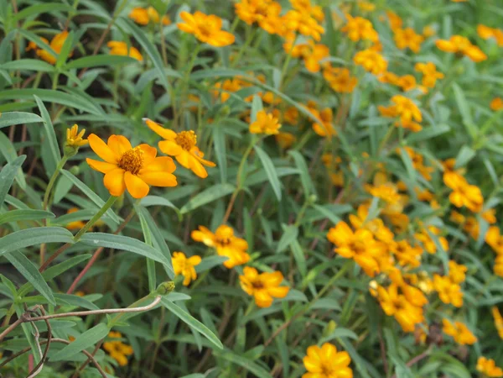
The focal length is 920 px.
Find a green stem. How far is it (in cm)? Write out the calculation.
Pixel: (53, 181)
Edge pixels: (42, 207), (64, 155)
Span in pixels = sqrt((64 - 42)^2 + (207 - 155)^2) = 56 px
Physical span ≈ 2.6 cm
Distance = focal length * physical span / span in pixels = 920 * 2.6 / 56 = 42.7 cm
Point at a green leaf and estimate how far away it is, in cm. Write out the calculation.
Pixel: (125, 245)
Edge pixels: (84, 234), (170, 261)
Span in pixels = sqrt((170 - 84)^2 + (261 - 234)^2) = 90 px
Physical span ≈ 4.1 cm
Distance = focal length * physical span / span in pixels = 920 * 4.1 / 90 = 41.9 cm
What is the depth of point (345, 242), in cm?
55.5
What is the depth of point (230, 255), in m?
0.537
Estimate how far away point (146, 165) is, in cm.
40.5
